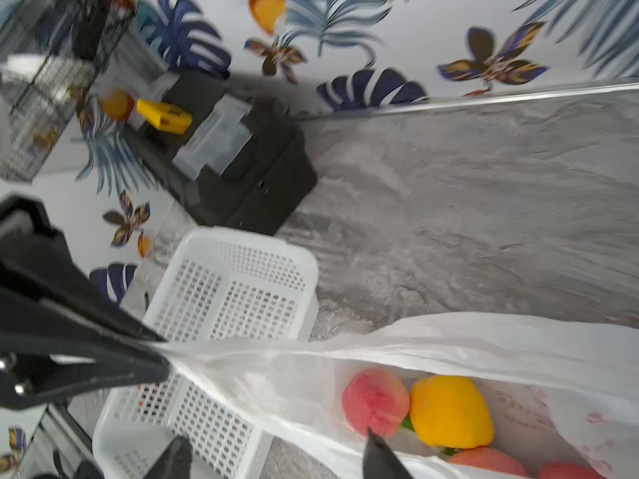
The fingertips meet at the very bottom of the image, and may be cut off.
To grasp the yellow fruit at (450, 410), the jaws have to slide right.
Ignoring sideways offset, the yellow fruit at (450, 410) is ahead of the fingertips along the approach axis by 16.1 cm.
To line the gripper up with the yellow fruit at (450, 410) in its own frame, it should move 16.4 cm to the right and 16.3 cm down.
